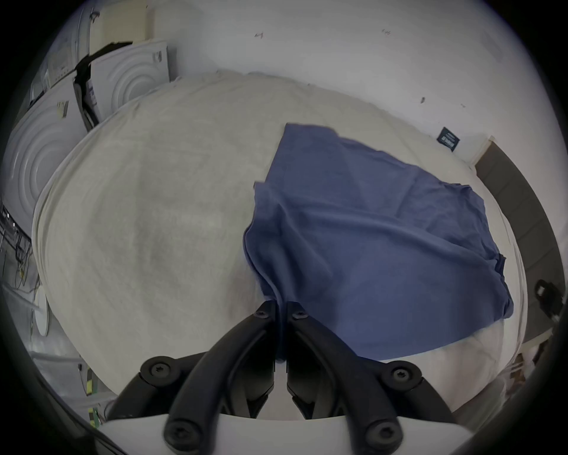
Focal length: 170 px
Q1. How far off is the spot at (183, 98) from whoever took this picture in centimeters?
A1. 33.5 centimetres.

Q2. What distance is there between the spot at (343, 286) and the spot at (365, 283) in centimeters?
A2. 2.7 centimetres.

Q3. Is it the spot at (196, 301) or the spot at (243, 179) that's farther from the camera?
A3. The spot at (243, 179).

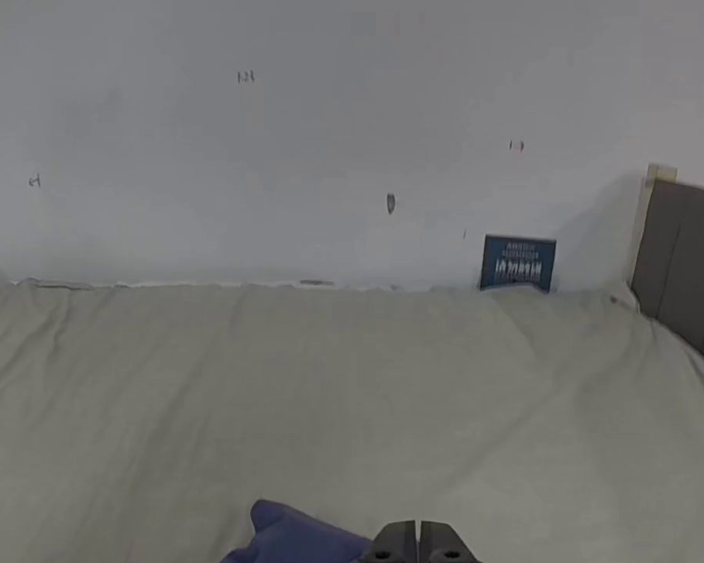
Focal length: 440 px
Q4. How far off is the spot at (520, 111) from whoever took this picture in centimeters?
A4. 88.2 centimetres.

Q5. What distance is there between the spot at (520, 111) and the spot at (200, 455) in centimeters?
A5. 89.4 centimetres.

Q6. Is it the spot at (255, 362) or the spot at (200, 455) that's farther from the camera?
A6. The spot at (255, 362).

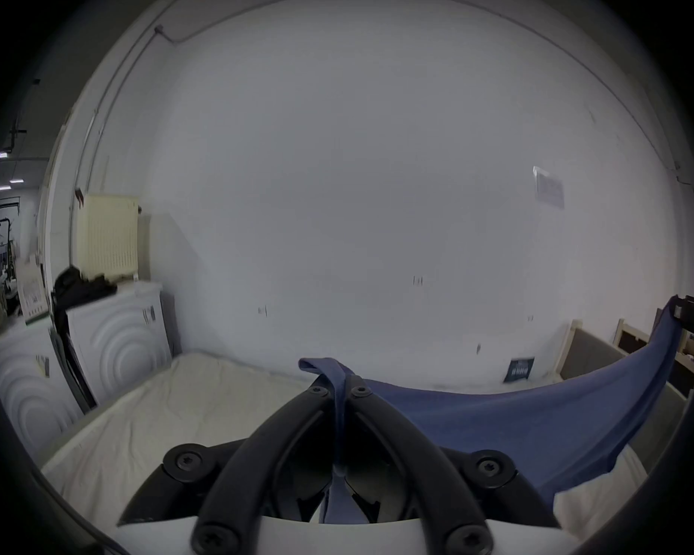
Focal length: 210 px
Q7. How far off is the spot at (455, 294) from whoever took this picture in centimeters?
A7. 77.2 centimetres.

Q8. What distance is there between the spot at (299, 103) and the spot at (294, 295) in centimeters?
A8. 84.6 centimetres.

Q9. Is it the spot at (468, 202) or the spot at (168, 310) that's farther from the camera?
A9. The spot at (168, 310).

